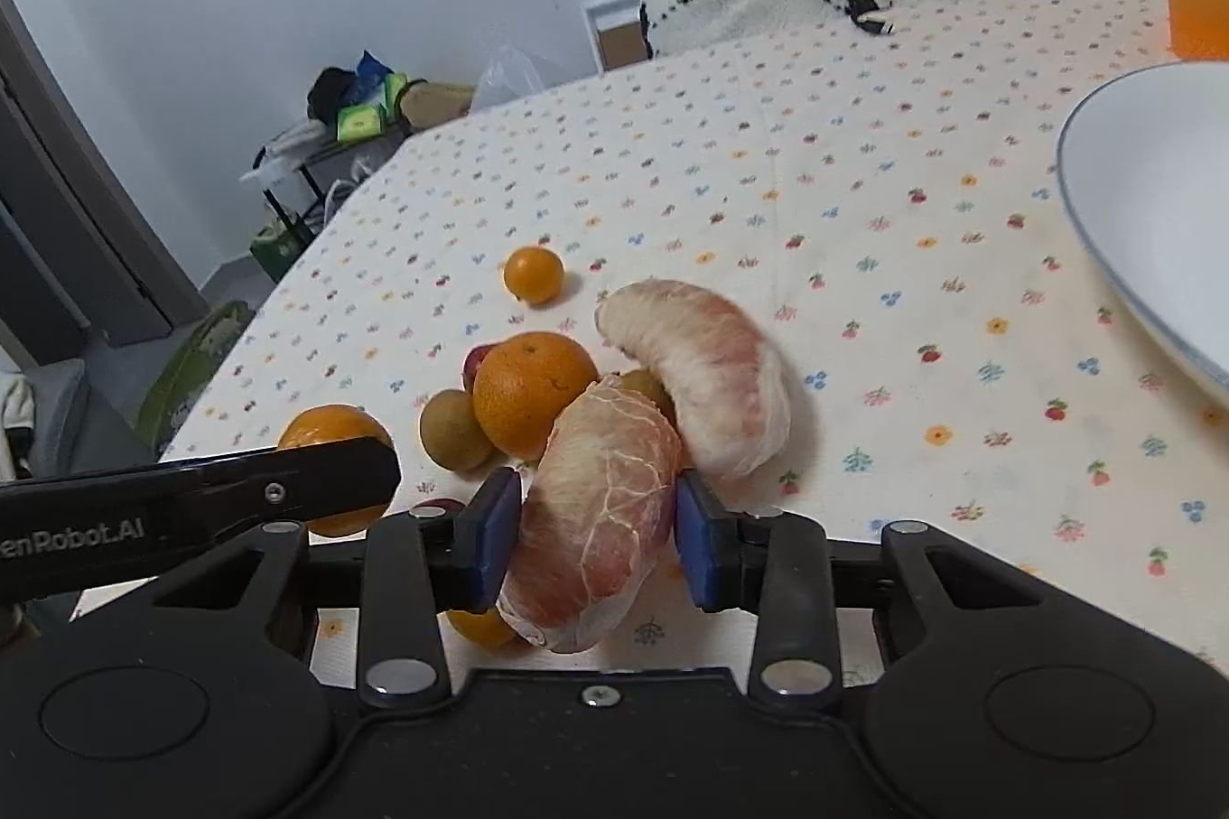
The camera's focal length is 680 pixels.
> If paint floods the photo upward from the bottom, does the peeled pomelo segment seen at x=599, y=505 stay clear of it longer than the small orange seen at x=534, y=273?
No
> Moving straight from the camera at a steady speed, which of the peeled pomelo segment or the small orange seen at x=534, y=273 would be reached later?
The small orange
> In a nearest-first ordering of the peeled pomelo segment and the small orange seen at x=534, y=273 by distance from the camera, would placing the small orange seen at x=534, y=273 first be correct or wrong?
Wrong
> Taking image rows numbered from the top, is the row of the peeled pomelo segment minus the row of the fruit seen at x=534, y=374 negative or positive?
Positive
